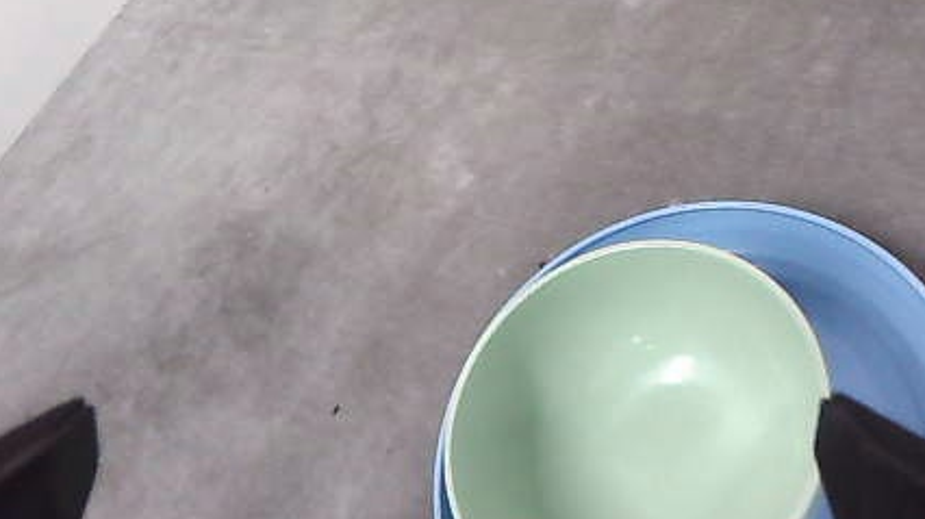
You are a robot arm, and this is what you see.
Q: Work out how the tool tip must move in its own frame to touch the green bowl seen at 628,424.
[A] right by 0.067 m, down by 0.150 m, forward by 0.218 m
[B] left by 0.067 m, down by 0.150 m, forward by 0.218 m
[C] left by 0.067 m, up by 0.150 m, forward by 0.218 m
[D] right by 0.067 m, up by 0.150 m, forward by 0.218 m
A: [A] right by 0.067 m, down by 0.150 m, forward by 0.218 m
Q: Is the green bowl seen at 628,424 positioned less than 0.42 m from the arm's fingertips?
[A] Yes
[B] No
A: [A] Yes
